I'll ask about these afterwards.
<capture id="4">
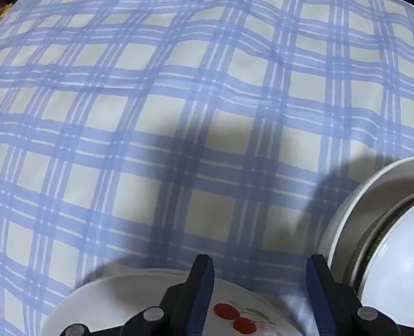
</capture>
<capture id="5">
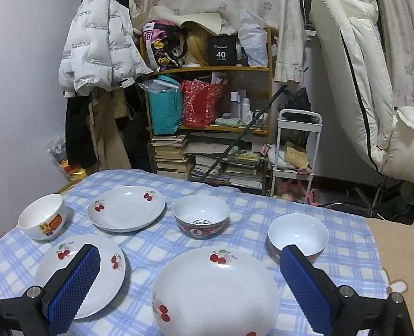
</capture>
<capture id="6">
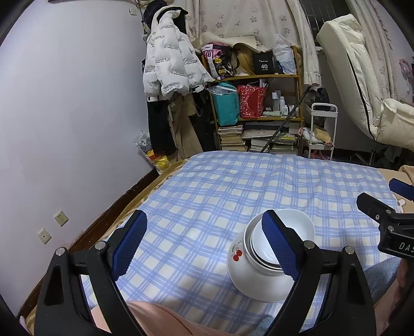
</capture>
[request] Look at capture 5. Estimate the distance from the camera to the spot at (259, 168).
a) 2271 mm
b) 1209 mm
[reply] b
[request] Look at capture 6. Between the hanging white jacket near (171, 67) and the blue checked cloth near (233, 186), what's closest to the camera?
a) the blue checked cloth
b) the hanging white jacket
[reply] a
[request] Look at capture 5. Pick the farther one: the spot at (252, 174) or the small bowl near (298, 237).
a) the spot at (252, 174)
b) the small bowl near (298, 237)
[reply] a
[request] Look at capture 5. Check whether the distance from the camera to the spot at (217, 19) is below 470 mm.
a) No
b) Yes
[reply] a
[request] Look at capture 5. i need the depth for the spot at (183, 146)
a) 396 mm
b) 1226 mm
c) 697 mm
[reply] b
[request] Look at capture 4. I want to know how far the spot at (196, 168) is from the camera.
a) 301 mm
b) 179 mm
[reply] b
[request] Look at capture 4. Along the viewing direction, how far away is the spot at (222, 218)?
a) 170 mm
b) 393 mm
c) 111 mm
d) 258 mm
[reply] a
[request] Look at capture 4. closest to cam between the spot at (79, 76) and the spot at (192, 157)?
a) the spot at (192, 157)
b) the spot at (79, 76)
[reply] a
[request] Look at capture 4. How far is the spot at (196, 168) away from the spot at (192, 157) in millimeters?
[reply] 8 mm
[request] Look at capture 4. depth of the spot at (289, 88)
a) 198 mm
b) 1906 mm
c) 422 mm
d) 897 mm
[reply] a
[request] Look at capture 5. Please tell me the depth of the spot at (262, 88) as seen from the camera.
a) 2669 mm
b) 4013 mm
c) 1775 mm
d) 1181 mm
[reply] d
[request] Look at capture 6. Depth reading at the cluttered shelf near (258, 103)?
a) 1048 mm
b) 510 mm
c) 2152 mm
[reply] a
